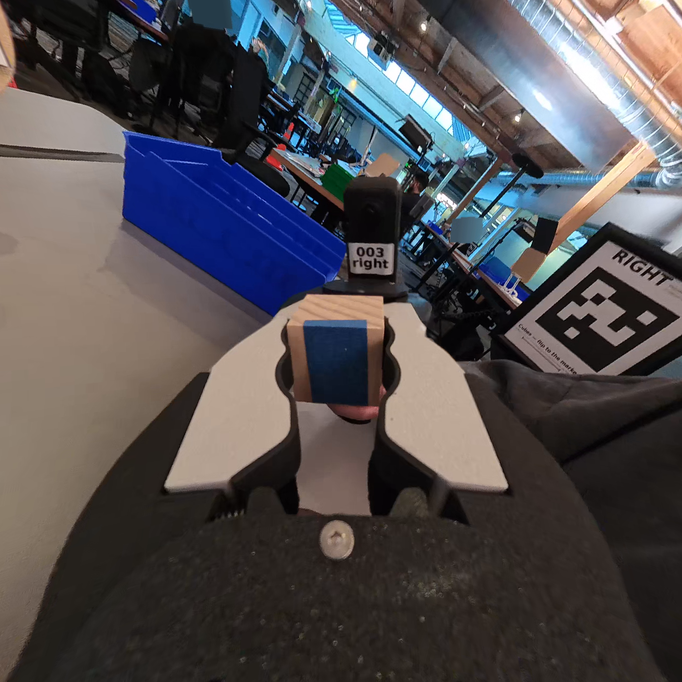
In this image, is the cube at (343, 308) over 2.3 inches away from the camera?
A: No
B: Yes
B
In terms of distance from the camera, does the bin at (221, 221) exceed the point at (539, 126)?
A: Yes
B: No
B
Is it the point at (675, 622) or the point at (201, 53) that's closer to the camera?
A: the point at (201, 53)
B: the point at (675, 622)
B
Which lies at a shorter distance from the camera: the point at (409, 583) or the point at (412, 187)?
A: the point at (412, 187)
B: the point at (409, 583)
B
